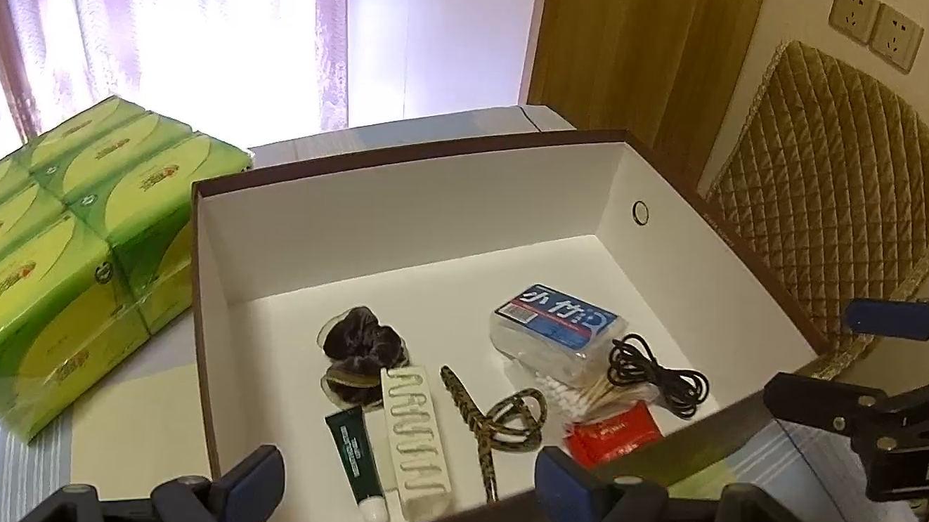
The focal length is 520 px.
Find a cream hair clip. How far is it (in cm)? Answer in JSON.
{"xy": [417, 452], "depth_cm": 27.8}
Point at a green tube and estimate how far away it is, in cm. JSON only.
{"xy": [355, 467], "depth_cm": 30.8}
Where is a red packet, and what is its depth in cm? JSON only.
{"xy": [611, 431], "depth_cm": 31.2}
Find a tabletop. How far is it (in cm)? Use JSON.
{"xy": [34, 463], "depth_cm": 29.0}
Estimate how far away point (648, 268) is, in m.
0.407
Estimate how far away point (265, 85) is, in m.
1.295
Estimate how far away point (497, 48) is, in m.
0.667
